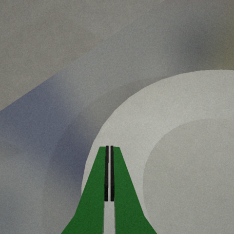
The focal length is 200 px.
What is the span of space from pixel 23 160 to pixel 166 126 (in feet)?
0.403

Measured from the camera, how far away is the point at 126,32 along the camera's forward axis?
0.784 feet

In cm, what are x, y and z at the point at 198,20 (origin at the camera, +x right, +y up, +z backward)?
(9.0, 10.7, -22.9)

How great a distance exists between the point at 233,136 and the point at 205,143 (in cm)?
2.1

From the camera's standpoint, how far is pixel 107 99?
0.190 meters

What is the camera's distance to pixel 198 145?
0.149m

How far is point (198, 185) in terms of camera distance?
0.134m

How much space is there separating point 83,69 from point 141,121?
0.317 ft

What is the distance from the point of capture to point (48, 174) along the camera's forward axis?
159 mm

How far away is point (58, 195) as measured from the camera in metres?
0.148

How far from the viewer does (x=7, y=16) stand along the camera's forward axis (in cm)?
172.7

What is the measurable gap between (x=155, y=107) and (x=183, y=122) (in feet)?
0.080

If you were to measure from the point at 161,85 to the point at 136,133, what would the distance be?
0.047 m

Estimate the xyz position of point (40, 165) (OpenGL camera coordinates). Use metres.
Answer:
(-0.064, -0.040, -0.164)

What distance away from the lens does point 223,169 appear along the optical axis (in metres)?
0.138

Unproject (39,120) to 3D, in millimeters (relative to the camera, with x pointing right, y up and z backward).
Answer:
(-74, -3, -189)

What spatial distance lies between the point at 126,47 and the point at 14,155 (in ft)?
0.523

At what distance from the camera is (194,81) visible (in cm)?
16.8
